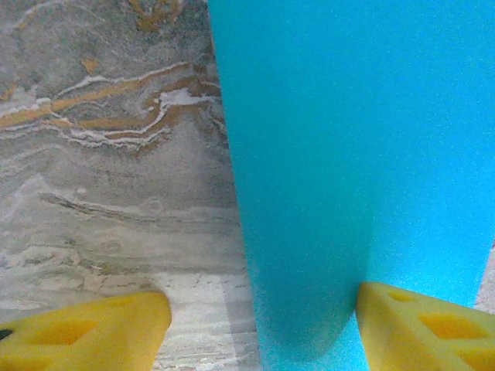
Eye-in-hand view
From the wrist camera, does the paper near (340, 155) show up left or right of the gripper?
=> right
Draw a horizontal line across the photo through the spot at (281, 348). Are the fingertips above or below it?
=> above
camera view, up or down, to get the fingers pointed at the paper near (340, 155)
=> up
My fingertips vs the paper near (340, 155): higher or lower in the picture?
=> lower
